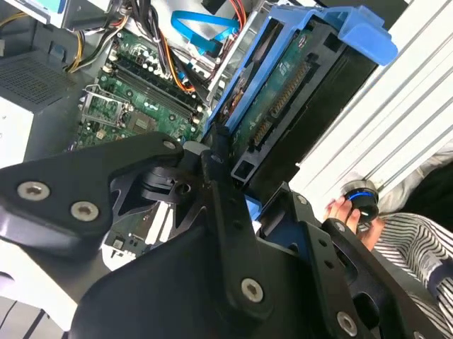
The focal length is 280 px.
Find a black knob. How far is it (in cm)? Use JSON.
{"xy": [362, 198], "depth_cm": 49.4}
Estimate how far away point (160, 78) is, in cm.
41.1
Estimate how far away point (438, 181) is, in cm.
74.6
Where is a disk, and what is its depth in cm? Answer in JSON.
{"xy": [283, 85], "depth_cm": 11.1}
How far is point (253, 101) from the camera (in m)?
0.14
